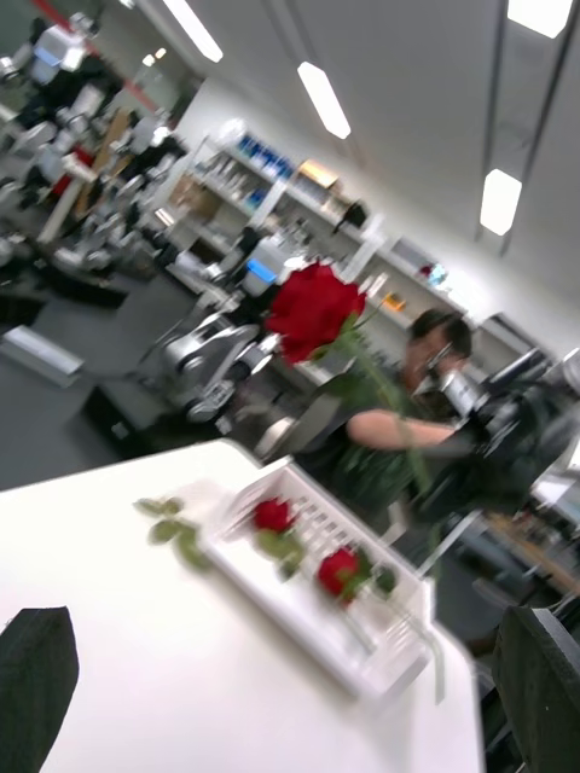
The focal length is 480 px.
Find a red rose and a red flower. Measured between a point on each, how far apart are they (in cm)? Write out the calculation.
Red rose: at (271, 513), depth ≈ 84.2 cm
Red flower: at (337, 570), depth ≈ 79.6 cm
Difference across the image ≈ 14.1 cm
Depth difference = 84.2 - 79.6 = 4.6 cm
Total distance = √(difference across the image² + depth difference²) = √(14.1² + 4.6²) = 14.8 cm
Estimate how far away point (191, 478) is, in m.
0.895
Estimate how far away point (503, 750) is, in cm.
103.2
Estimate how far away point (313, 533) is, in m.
0.916
